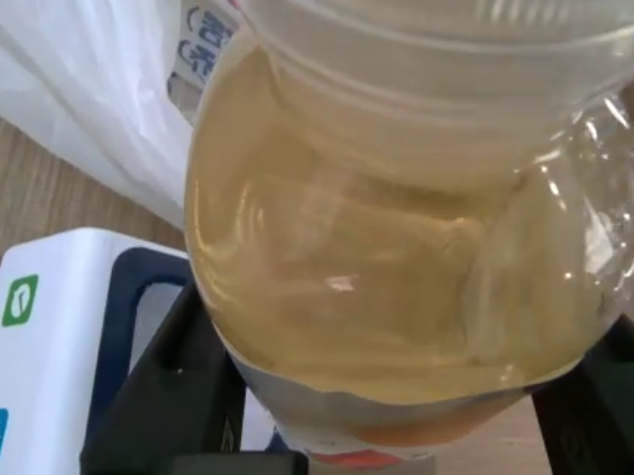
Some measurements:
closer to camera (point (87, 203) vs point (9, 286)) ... Point (9, 286)
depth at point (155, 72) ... 18.1 cm
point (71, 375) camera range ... 15.6 cm
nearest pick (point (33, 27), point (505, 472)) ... Point (33, 27)
